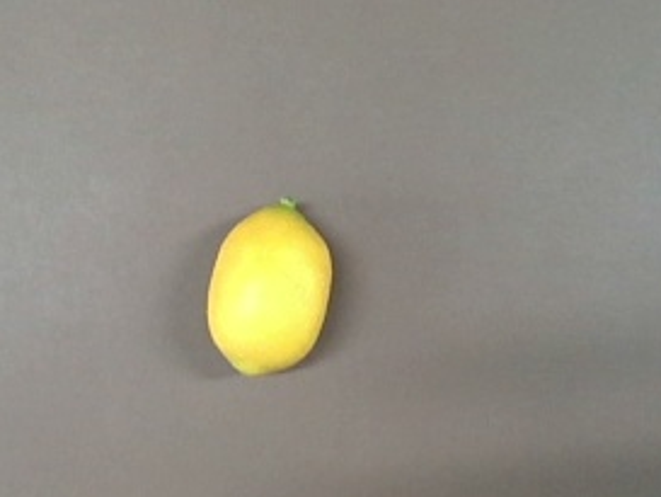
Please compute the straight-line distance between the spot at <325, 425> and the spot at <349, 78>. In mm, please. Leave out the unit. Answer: 191
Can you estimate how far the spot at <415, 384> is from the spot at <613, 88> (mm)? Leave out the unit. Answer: 194
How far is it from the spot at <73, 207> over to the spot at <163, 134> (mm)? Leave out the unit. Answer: 64
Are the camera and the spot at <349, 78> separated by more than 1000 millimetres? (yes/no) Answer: No.
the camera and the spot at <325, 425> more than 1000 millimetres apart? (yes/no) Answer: No.
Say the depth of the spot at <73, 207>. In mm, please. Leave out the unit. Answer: 517
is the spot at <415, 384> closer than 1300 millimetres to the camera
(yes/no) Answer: Yes.
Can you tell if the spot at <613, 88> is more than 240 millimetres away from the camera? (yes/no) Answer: Yes.
